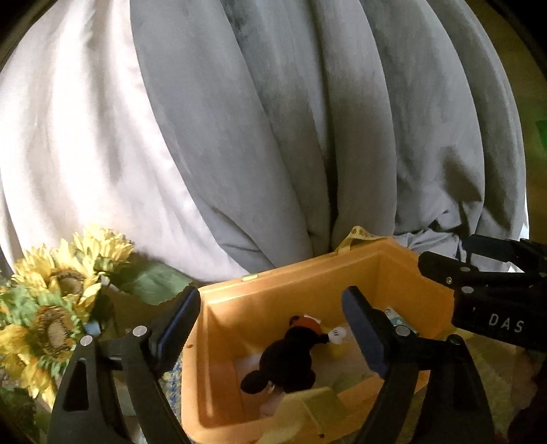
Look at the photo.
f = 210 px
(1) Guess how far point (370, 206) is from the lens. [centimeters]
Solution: 29.1 centimeters
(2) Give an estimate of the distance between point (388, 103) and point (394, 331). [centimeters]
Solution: 29.9 centimeters
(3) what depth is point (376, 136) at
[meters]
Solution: 0.241 meters
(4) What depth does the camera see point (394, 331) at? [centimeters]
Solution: 6.8 centimeters
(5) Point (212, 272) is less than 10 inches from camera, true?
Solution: no
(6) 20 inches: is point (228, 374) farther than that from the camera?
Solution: no
